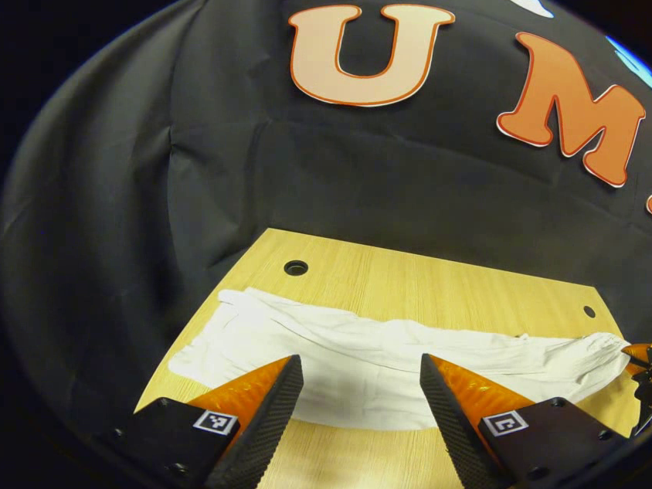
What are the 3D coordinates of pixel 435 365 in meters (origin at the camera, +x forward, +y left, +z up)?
(0.112, -0.059, -0.076)

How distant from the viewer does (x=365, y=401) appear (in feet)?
0.752

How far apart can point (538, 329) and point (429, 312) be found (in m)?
0.236

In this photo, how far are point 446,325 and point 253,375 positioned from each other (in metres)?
0.331

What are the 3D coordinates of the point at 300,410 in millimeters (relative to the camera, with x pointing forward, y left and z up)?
(217, 37, -208)

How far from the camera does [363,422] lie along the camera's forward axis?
0.204 metres

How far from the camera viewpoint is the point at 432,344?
0.300 metres

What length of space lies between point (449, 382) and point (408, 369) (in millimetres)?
210

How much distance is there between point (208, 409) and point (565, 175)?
1.971 ft

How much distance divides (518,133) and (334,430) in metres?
0.556

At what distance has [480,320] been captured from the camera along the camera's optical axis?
0.341m

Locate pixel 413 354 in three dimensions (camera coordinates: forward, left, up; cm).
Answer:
(28.6, -11.4, -16.9)

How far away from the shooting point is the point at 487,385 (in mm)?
79

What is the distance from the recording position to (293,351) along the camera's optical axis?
289mm

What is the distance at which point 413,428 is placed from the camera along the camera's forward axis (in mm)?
193

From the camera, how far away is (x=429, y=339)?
12.05 inches

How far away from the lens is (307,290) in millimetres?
393

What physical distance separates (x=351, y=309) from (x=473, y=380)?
0.281 metres
